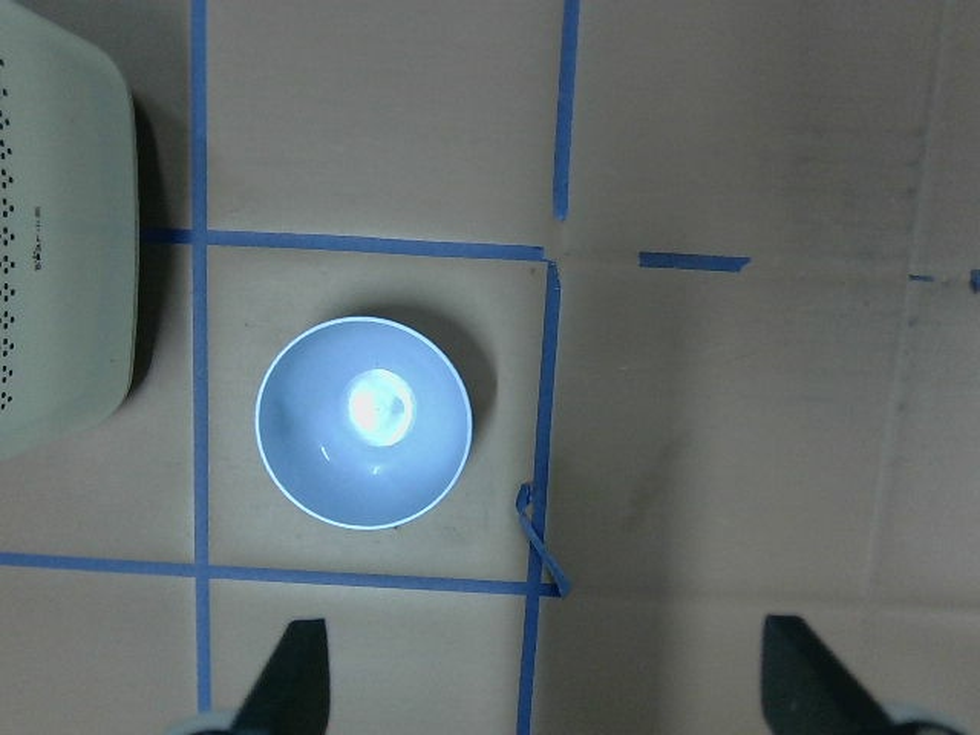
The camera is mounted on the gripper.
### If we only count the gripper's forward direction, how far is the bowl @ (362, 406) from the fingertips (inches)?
Roughly 12.9 in.

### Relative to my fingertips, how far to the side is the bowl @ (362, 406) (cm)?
Maybe 10.3 cm left.

